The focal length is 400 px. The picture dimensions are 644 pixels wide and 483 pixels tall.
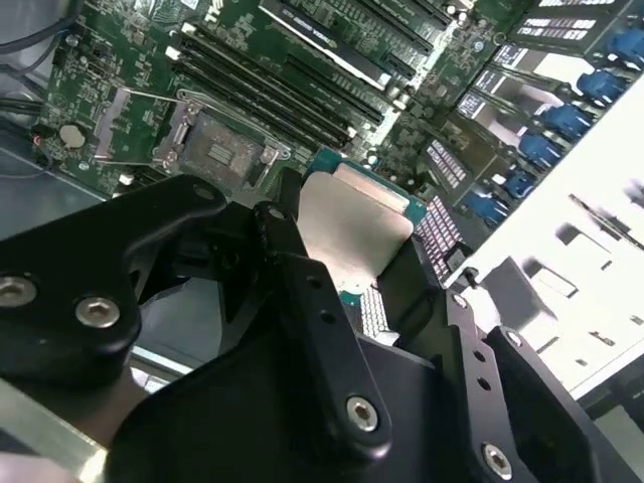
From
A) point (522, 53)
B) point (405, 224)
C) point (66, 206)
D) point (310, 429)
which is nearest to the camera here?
point (310, 429)

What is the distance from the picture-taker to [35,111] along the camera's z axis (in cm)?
33.9

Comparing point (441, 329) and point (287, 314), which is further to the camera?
point (441, 329)

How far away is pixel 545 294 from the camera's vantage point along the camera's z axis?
1.399 feet

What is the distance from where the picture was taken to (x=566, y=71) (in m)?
0.312

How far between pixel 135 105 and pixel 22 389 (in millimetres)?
322

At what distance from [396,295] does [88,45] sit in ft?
1.032

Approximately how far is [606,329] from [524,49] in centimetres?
34.4

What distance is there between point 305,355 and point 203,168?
0.310m

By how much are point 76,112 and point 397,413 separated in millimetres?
363

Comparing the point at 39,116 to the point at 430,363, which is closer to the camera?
the point at 430,363

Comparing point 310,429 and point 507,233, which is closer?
point 310,429

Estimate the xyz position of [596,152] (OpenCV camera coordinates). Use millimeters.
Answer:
(131, -41, 187)

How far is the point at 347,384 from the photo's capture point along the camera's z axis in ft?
0.211

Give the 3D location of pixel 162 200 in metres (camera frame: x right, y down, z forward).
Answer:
(-0.037, -0.009, 0.093)

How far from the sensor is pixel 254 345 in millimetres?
75

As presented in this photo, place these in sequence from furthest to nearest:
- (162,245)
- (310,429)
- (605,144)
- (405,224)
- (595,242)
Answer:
(595,242) → (605,144) → (405,224) → (162,245) → (310,429)

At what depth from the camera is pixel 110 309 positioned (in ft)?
0.204

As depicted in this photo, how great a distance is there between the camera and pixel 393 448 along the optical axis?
67 millimetres

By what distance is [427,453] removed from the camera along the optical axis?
6.9cm

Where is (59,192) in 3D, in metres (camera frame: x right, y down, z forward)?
(-0.223, -0.040, 0.337)

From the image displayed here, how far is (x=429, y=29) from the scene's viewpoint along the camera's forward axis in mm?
296

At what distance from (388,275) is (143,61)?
0.278 metres
